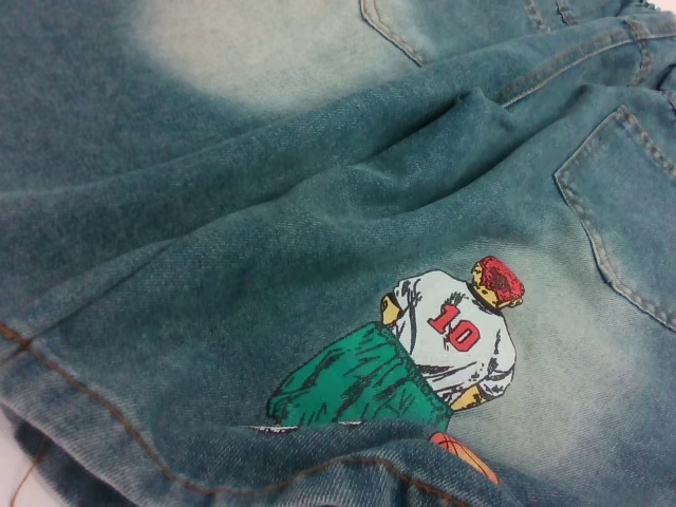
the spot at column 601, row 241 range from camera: 12.7 inches.
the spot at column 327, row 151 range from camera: 10.4 inches.
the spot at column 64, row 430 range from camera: 7.0 inches.
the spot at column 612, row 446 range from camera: 10.5 inches.
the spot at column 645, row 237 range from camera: 13.5 inches.
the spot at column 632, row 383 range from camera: 11.3 inches.
